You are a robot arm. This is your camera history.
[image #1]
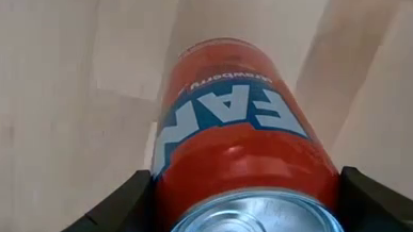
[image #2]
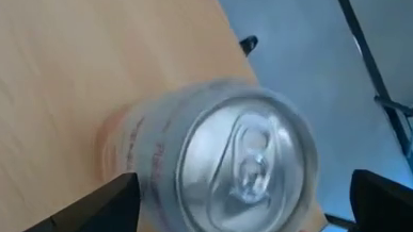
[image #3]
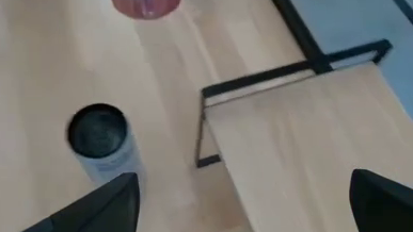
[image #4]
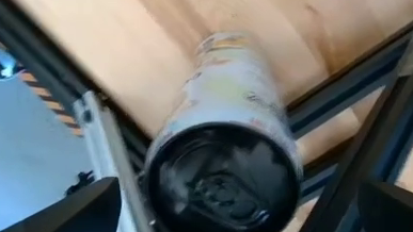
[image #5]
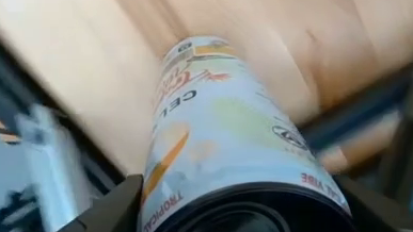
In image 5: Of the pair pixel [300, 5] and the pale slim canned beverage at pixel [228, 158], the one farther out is pixel [300, 5].
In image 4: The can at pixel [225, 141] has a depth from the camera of 4.5 inches.
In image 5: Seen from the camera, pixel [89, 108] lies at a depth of 9.1 inches.
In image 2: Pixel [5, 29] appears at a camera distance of 7.4 inches.
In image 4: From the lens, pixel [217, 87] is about 5.3 inches away.
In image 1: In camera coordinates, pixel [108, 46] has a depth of 8.8 inches.
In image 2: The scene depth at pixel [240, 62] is 9.9 inches.
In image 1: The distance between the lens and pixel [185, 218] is 3.3 inches.
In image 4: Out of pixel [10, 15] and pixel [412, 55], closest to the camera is pixel [412, 55].
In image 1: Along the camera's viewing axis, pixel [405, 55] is 9.4 inches out.
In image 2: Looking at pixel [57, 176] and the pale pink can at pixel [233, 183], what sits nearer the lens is the pale pink can at pixel [233, 183].
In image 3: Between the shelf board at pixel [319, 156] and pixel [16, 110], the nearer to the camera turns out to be the shelf board at pixel [319, 156].
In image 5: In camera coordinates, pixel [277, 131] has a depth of 3.9 inches.
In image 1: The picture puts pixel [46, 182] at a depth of 10.3 inches.
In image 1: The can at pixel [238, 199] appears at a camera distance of 3.4 inches.
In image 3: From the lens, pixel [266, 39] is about 22.3 inches away.
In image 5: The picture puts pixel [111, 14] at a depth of 8.2 inches.
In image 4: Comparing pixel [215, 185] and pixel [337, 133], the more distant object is pixel [337, 133].
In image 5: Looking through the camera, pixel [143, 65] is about 8.7 inches away.
